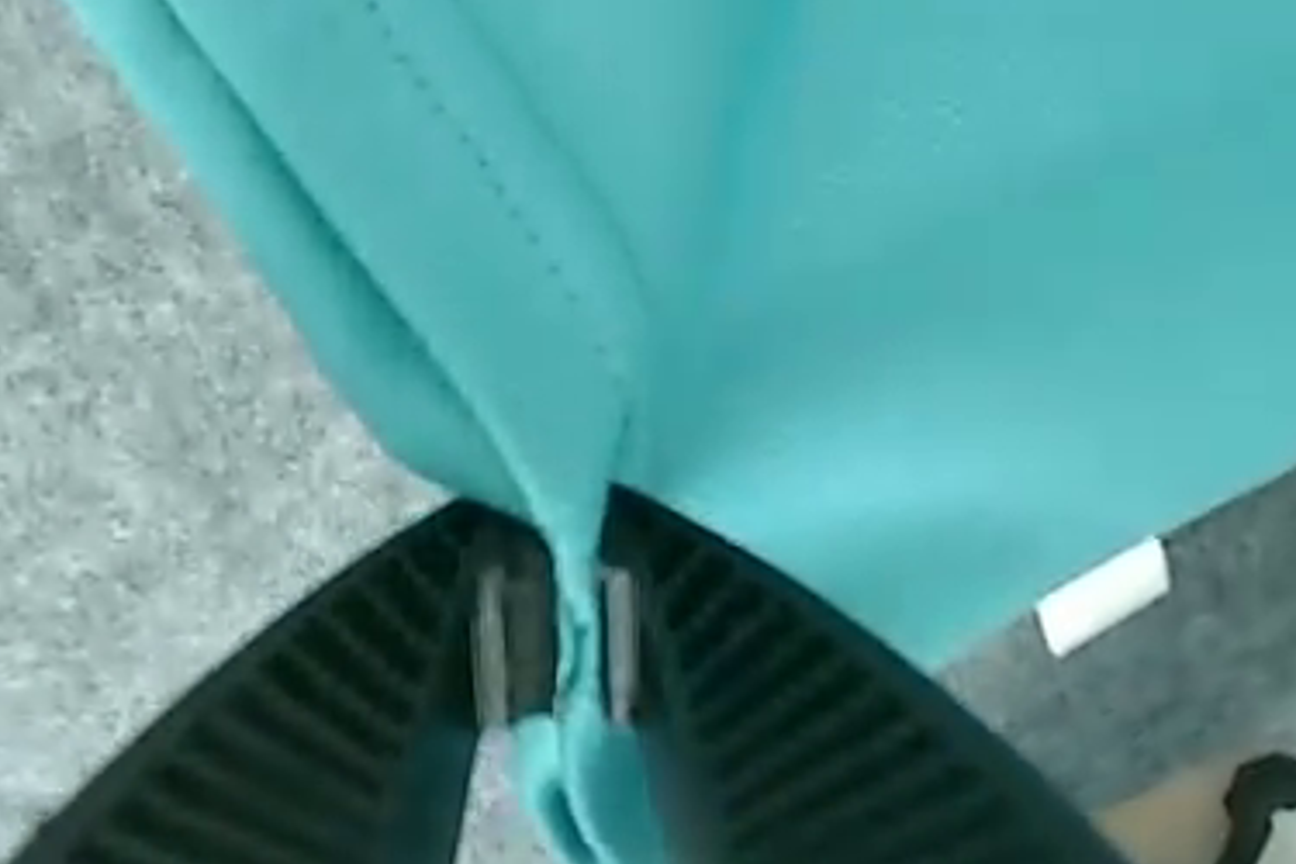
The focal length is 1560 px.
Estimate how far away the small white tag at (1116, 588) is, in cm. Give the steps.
Physical size ~ 1.9 cm
Endpoints: (1043, 633), (1165, 560)
Size in the image = sqrt((1165 - 1043)**2 + (633 - 560)**2) = 142 px
Distance = focal length * physical size / size in the image = 1560 * 1.9 / 142 = 20.9 cm
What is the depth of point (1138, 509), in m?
0.191
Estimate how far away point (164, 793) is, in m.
0.092
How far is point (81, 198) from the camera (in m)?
0.176
